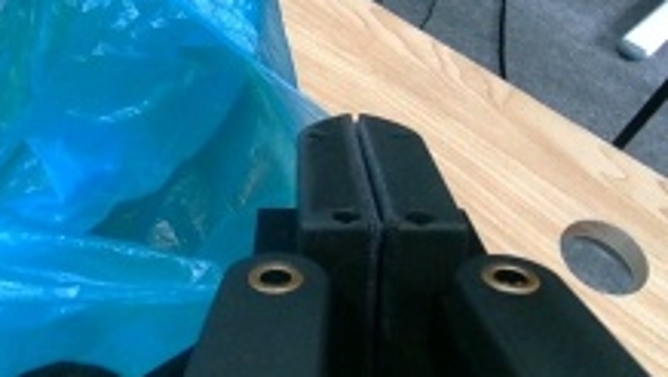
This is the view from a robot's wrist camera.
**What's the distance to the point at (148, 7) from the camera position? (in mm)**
~169 mm

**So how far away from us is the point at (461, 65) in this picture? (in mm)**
~482 mm

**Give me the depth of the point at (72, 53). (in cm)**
~17.5 cm

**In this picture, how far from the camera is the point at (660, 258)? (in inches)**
~15.7 in

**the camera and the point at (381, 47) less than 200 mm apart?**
no

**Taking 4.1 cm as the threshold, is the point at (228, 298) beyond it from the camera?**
yes

